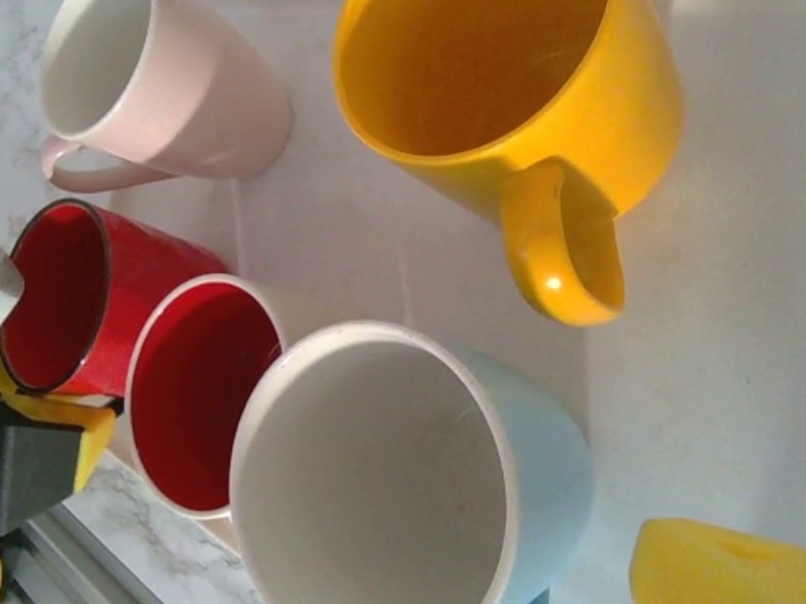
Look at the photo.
Q1. To centre the red cup at (61, 334) in the next shot, should the wrist yaw left or right?
A1. Left.

Q2. From the camera's perspective, if the gripper moves sideways to knock the yellow cup at (504, 64) aside, is the gripper side closest to the yellow cup at (504, 64) its left or right?
A2. Right.

Q3. Which of the two gets the smaller horizontal pixel coordinate, the yellow cup at (504, 64) or the red cup at (61, 334)?
A3. The red cup.

Q4. Suppose two grippers wait at opposite side edges of the image. Which one, right or left, has the longer reach to the tray at (697, 396)?
A4. Left.

